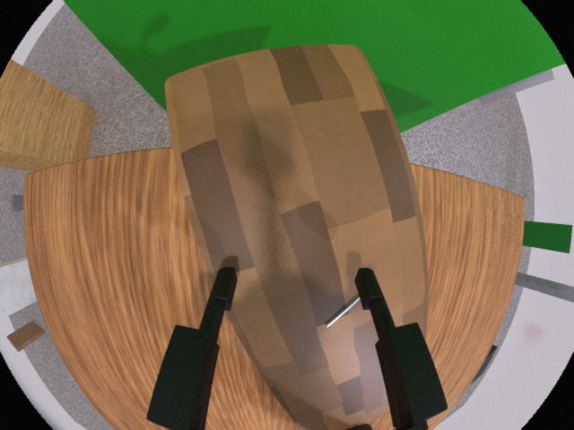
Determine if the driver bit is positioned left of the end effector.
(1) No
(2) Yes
(1)

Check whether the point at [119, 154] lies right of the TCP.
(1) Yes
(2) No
(2)

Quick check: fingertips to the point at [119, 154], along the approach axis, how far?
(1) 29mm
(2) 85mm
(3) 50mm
(3)

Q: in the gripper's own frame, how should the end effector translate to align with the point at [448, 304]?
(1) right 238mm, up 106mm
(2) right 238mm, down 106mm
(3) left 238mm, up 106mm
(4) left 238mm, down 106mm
(2)

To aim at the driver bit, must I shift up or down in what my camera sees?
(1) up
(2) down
(2)

